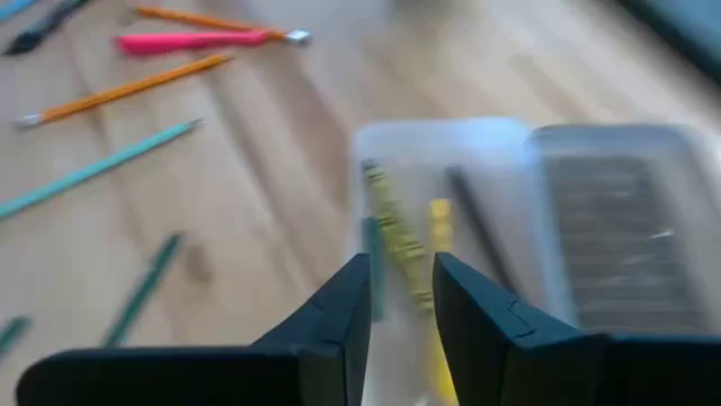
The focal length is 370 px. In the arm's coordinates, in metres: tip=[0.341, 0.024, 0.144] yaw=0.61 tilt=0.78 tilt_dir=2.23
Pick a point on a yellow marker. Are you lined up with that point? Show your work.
Yellow marker: pixel (442, 229)
Spot straight below the gripper: (389, 324)
Gap right in the picture ≈ 0.042 m
Gap up in the picture ≈ 0.068 m
Picture right, in the arm's axes = (cos(yaw), sin(yaw)) = (cos(0.61), sin(0.61)) = (0.820, 0.573)
Picture up, in the arm's axes = (-sin(yaw), cos(yaw)) = (-0.573, 0.820)
Move = gap right · picture right + gap up · picture up = 0.042 · (0.820, 0.573) + 0.068 · (-0.573, 0.820) = (-0.005, 0.080) m
Goal = tip + move = (0.341, 0.024) + (-0.005, 0.080) = (0.336, 0.104) m
Distance to move = √((-0.005)² + 0.080²) = 0.080 m
Lined up (within 0.02 m)? 0.080 ≥ 0.02, so no
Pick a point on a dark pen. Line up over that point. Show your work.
Dark pen: pixel (34, 35)
Spot straight below the gripper: (389, 324)
Gap right in the picture ≈ -0.331 m
Gap up in the picture ≈ 0.259 m
Picture right, in the arm's axes = (cos(yaw), sin(yaw)) = (cos(0.61), sin(0.61)) = (0.820, 0.573)
Picture up, in the arm's axes = (-sin(yaw), cos(yaw)) = (-0.573, 0.820)
Move = gap right · picture right + gap up · picture up = -0.331 · (0.820, 0.573) + 0.259 · (-0.573, 0.820) = (-0.420, 0.023) m
Goal = tip + move = (0.341, 0.024) + (-0.420, 0.023) = (-0.079, 0.047) m
Distance to move = √((-0.420)² + 0.023²) = 0.421 m
Already lined up (within 0.02 m)? 0.421 ≥ 0.02, so no
